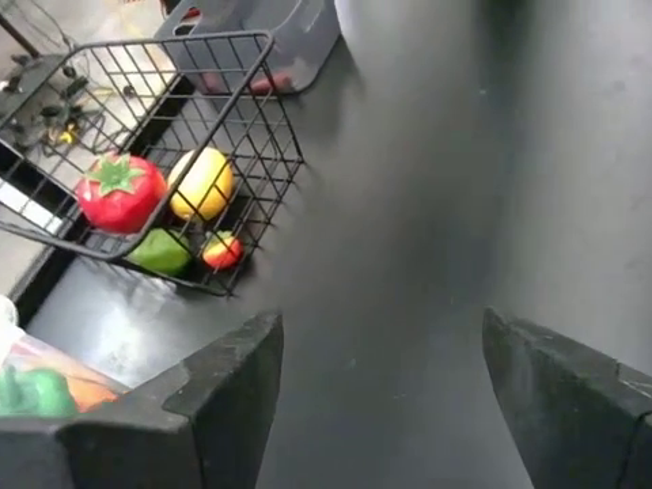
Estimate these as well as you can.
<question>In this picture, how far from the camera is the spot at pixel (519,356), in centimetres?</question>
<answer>Around 8.5cm.</answer>
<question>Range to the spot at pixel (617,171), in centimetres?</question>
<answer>Around 31.7cm.</answer>
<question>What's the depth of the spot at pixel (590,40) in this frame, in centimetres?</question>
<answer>Around 39.7cm.</answer>
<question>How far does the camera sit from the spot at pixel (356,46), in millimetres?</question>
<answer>Around 524mm.</answer>
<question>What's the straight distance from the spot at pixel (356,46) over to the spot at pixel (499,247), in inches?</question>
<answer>Around 12.9in.</answer>
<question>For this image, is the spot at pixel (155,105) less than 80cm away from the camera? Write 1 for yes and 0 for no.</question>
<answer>1</answer>
